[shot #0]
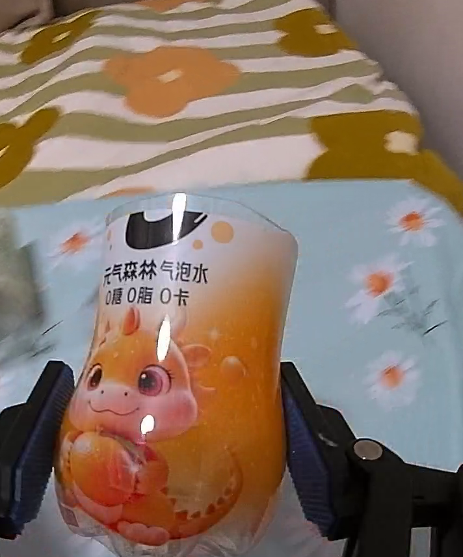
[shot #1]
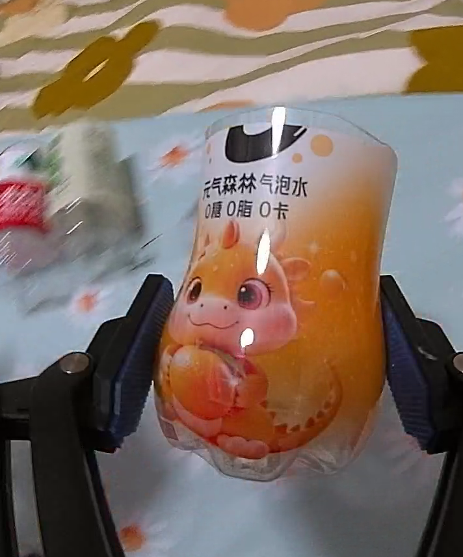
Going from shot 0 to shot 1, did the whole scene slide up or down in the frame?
up
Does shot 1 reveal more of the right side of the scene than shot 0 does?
no
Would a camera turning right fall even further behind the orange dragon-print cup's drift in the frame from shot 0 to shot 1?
no
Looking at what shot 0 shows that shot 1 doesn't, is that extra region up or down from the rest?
up
